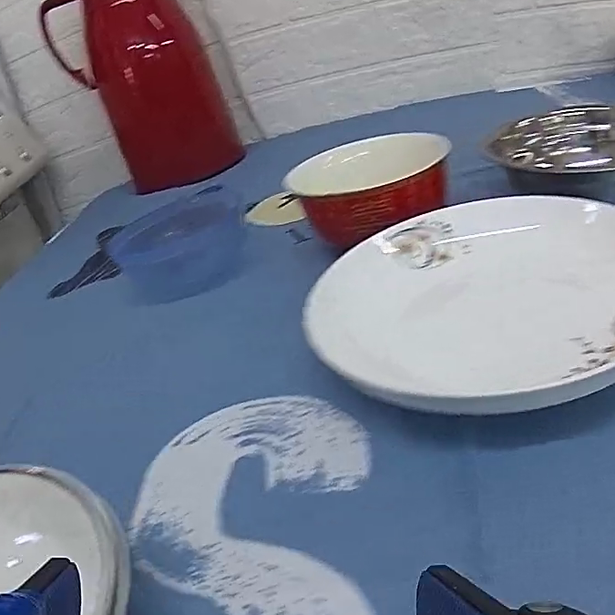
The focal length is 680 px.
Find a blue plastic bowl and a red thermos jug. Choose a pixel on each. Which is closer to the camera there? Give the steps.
Blue plastic bowl: at (182, 249), depth ~ 43.1 cm
Red thermos jug: at (152, 76), depth ~ 67.6 cm
Compare the depths: 43.1 < 67.6
Answer: blue plastic bowl
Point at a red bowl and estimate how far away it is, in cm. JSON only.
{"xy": [359, 191], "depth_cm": 37.0}
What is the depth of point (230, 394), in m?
0.343
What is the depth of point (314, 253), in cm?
45.2
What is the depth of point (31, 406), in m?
0.402
